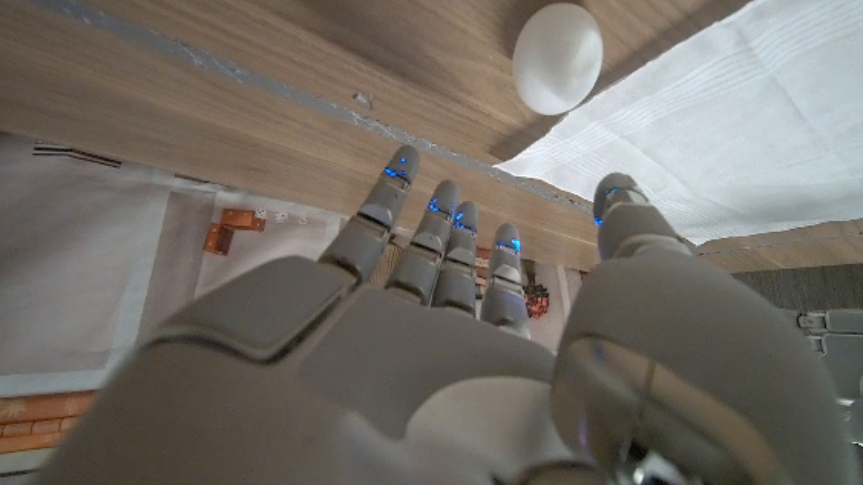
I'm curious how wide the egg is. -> About 4.1 cm across.
